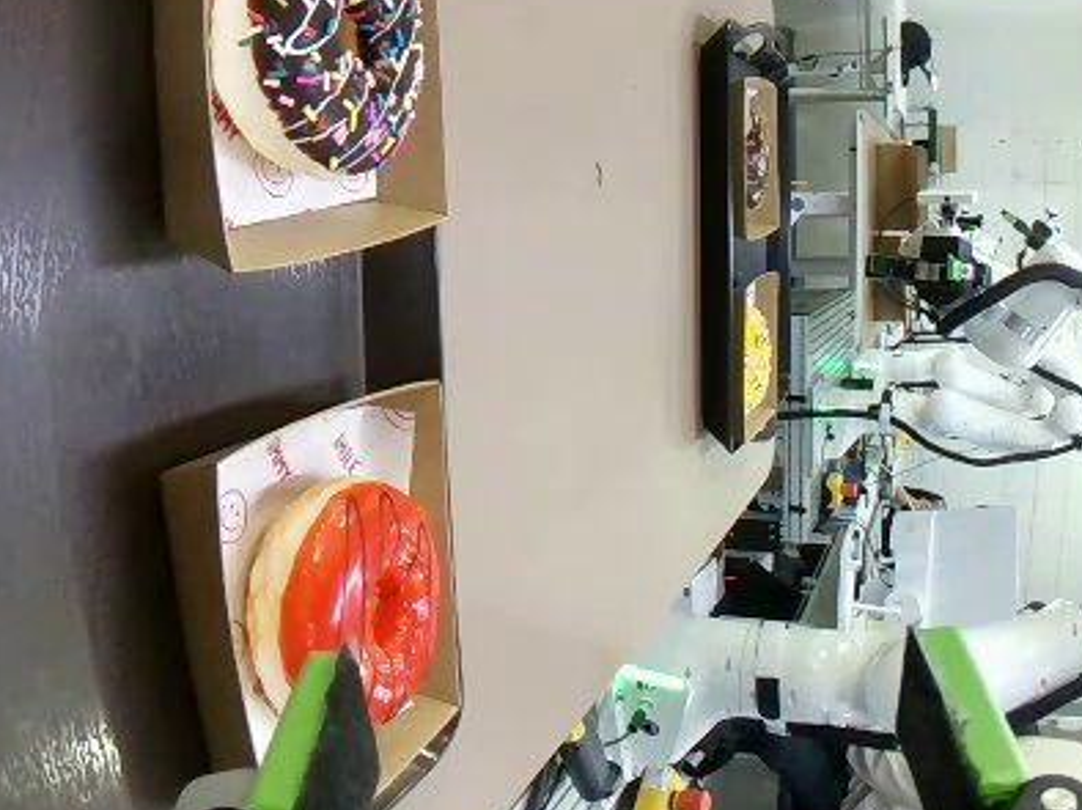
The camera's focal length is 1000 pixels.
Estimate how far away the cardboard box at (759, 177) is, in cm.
98.1
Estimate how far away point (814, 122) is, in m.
2.770
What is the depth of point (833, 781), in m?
3.244
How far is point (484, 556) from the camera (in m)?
0.500
